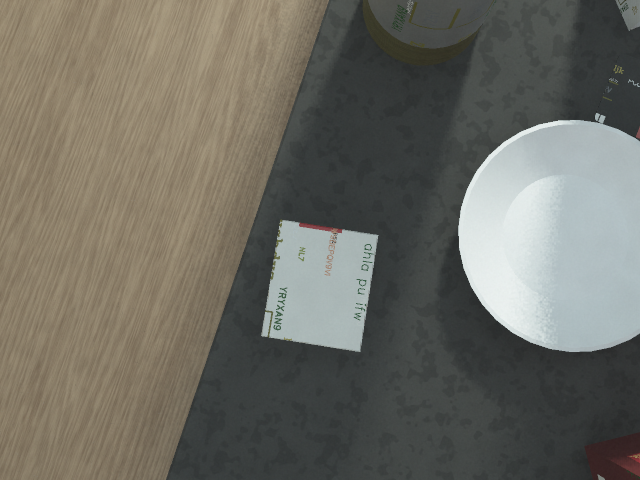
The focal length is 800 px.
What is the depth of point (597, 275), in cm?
56.1
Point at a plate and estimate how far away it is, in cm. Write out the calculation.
Pixel: (558, 235)
Endpoints: (549, 123), (549, 347)
Apparent span = 347 − 123 = 224 px
True span ≈ 15.3 cm
Depth = focal length × true span ÷ apparent span = 800 × 15.3 ÷ 224 = 54.6 cm
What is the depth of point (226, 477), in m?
0.554
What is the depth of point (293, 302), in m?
0.534
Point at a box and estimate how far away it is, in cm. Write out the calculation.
Pixel: (320, 285)
Endpoints: (310, 343), (329, 227)
Apparent span = √((329 − 310)² + (343 − 227)²) = 118 px
True span ≈ 7.8 cm
Depth = focal length × true span ÷ apparent span = 800 × 7.8 ÷ 118 = 52.9 cm
